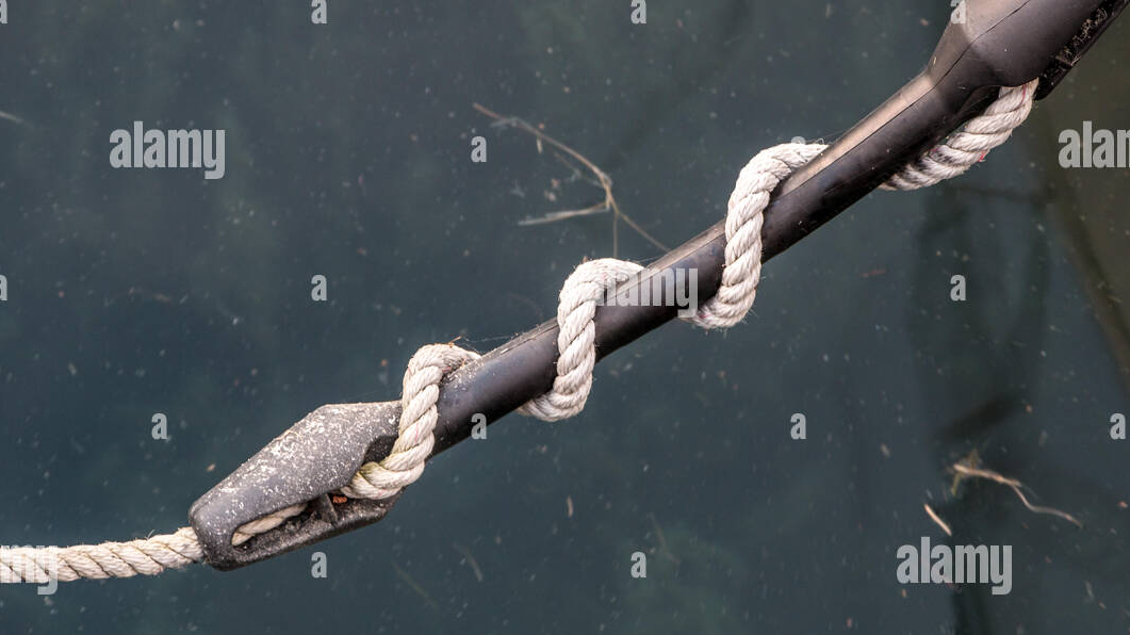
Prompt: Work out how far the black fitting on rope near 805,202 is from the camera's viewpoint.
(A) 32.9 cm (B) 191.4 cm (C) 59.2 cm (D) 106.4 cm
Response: C

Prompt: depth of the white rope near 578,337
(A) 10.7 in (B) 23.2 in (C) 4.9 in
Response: B

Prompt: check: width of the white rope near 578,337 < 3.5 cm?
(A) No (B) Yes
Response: B

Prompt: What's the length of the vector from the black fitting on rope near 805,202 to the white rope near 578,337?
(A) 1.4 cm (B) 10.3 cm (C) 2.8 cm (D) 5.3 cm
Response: B

